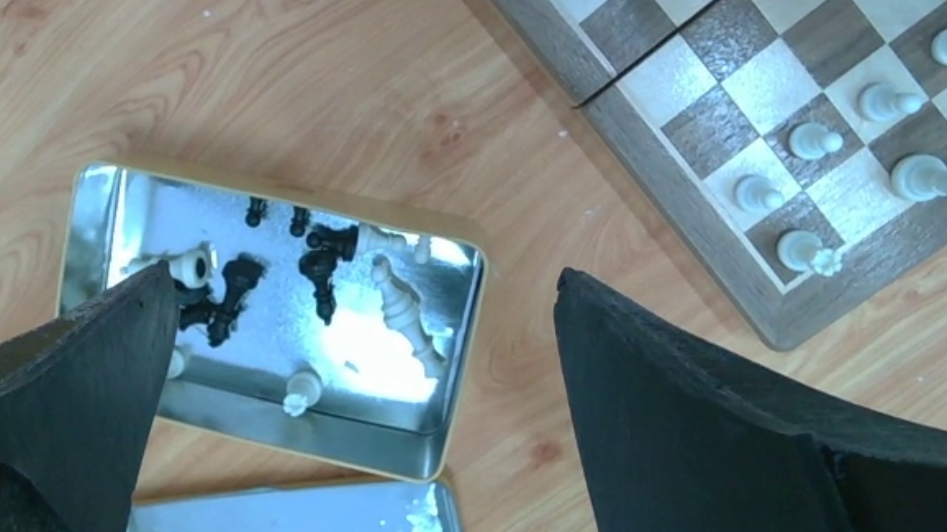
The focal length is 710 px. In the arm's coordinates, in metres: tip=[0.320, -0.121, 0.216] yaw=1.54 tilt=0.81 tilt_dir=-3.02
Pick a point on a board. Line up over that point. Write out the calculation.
Board: at (824, 28)
Spot straight below the gripper: (430, 199)
Gap right in the picture ≈ 0.166 m
Gap up in the picture ≈ 0.079 m
Picture right, in the arm's axes = (cos(yaw), sin(yaw)) = (cos(1.54), sin(1.54)) = (0.031, 1.000)
Picture up, in the arm's axes = (-sin(yaw), cos(yaw)) = (-1.000, 0.031)
Move = gap right × picture right + gap up × picture up = 0.166 × (0.031, 1.000) + 0.079 × (-1.000, 0.031) = (-0.074, 0.168) m
New position = tip + move = (0.320, -0.121) + (-0.074, 0.168) = (0.246, 0.047) m
Length of the move = √((-0.074)² + 0.168²) = 0.184 m
Lined up to begin with (within 0.02 m)? 0.184 ≥ 0.02, so no
